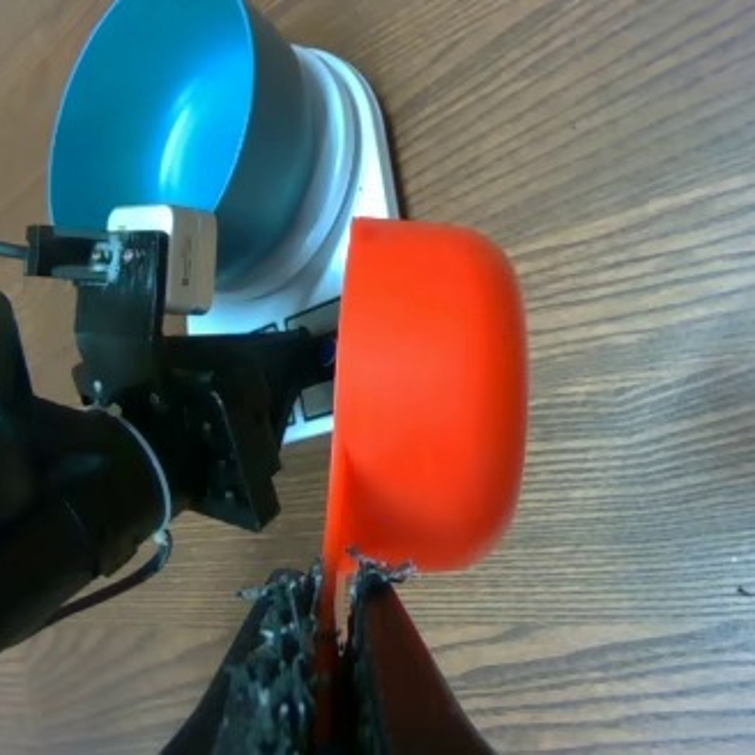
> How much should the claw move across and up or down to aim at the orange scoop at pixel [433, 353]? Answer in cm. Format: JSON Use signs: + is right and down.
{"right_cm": 1.1, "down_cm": -3.0}
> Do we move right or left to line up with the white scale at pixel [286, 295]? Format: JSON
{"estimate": "left"}
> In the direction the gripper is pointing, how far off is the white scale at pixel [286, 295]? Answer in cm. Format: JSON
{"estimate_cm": 29.5}
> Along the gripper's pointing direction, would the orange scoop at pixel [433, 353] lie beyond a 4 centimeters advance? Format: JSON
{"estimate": false}
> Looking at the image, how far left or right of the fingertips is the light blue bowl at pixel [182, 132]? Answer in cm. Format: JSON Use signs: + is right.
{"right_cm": -10.0}
